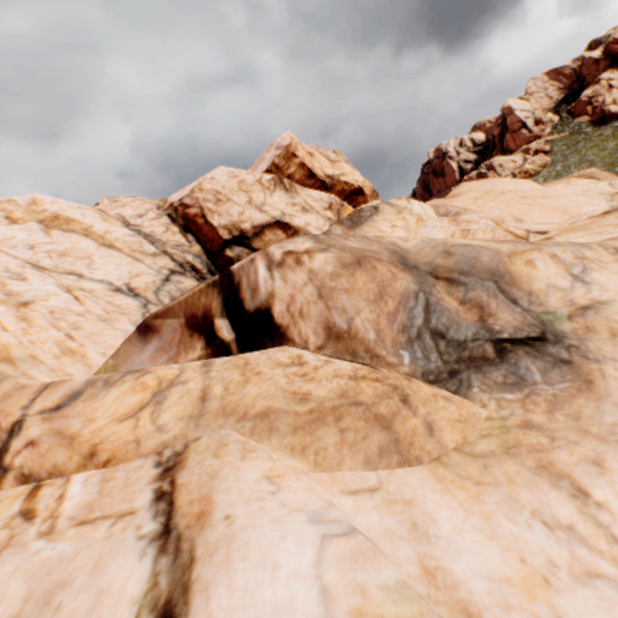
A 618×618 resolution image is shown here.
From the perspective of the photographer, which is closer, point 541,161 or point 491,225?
point 491,225

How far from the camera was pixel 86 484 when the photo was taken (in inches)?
263

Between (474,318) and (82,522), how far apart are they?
7.84m

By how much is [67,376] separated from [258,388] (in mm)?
4564

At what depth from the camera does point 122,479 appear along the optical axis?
654 cm

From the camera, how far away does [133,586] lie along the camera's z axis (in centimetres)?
444

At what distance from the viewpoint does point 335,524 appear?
4781 millimetres

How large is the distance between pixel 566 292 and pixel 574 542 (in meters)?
6.43

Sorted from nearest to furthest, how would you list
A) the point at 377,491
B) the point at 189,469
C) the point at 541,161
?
the point at 189,469 → the point at 377,491 → the point at 541,161

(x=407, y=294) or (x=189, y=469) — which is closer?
(x=189, y=469)

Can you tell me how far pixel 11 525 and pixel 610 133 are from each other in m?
80.9

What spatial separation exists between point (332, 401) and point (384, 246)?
4582 millimetres

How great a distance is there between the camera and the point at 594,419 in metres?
7.04

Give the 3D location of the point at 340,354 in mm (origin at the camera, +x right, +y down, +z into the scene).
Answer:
(688, 930, 9392)

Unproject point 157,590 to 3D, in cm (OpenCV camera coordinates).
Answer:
(-134, 251, 431)

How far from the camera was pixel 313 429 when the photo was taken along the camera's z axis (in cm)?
745

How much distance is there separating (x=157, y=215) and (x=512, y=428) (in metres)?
19.8

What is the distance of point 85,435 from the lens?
730 centimetres

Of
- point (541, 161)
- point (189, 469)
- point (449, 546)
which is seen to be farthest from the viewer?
point (541, 161)

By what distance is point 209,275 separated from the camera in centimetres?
2146

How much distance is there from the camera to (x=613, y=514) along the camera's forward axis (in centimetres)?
571

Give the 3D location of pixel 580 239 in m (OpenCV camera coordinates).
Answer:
(8.79, -2.26, 13.82)

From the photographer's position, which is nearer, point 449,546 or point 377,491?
point 449,546
